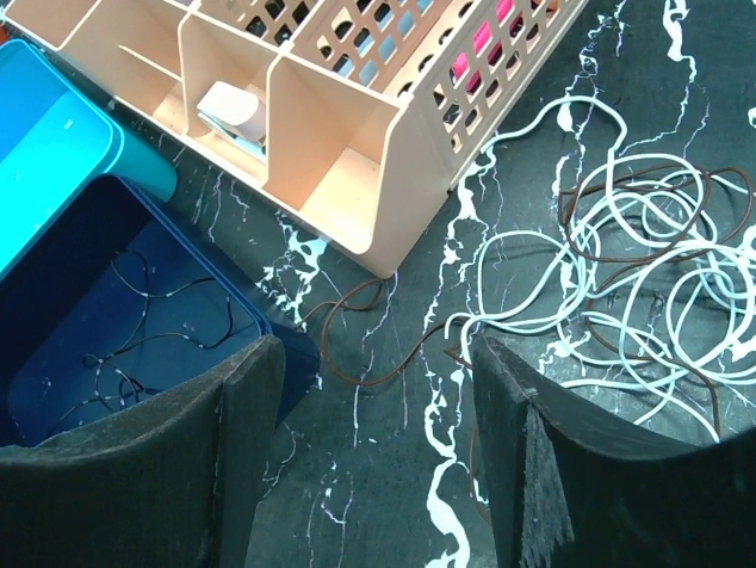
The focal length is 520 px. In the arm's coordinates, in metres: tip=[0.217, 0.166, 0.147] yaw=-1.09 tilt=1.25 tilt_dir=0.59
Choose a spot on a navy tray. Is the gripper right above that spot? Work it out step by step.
Navy tray: pixel (8, 376)
Spot straight below the gripper: (468, 406)
Error right in the image ~ -0.323 m
Error up in the image ~ 0.036 m
Image right, in the arm's axes = (cos(yaw), sin(yaw)) = (cos(-1.09), sin(-1.09)) = (0.462, -0.887)
Image up, in the arm's axes = (-sin(yaw), cos(yaw)) = (0.887, 0.462)
Move = error right * image right + error up * image up = -0.323 * (0.462, -0.887) + 0.036 * (0.887, 0.462) = (-0.117, 0.303) m
Goal = tip + move = (0.217, 0.166) + (-0.117, 0.303) = (0.100, 0.469) m
Distance to move = sqrt((-0.117)**2 + 0.303**2) = 0.325 m
Lined up (within 0.02 m)? 0.325 >= 0.02, so no
